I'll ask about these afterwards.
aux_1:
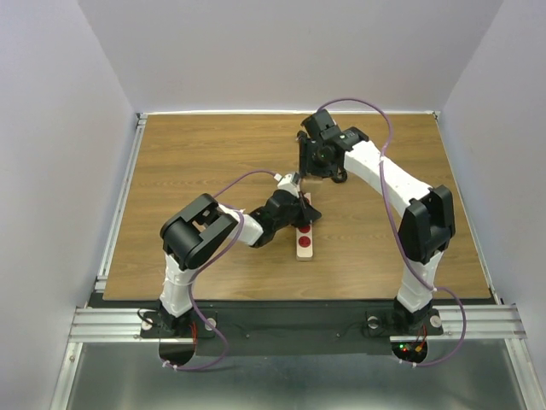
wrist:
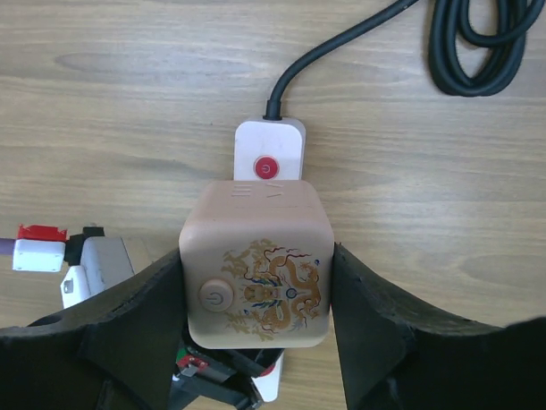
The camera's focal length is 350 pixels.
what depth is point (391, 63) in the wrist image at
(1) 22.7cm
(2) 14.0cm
(1)
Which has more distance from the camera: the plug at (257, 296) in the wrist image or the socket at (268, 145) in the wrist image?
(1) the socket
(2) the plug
(1)
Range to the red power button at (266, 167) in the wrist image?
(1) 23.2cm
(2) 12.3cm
(1)
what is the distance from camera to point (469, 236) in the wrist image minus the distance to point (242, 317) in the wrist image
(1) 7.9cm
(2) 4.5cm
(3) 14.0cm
(3)
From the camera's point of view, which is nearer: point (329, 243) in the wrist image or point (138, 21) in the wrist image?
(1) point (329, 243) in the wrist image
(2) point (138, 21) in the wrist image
(1)
